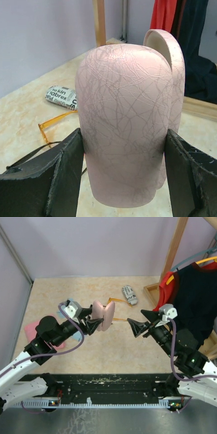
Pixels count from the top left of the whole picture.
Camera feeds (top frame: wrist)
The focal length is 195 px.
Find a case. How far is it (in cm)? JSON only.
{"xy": [128, 104], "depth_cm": 10.9}
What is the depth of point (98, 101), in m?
0.111
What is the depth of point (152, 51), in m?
0.108
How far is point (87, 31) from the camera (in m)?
0.796
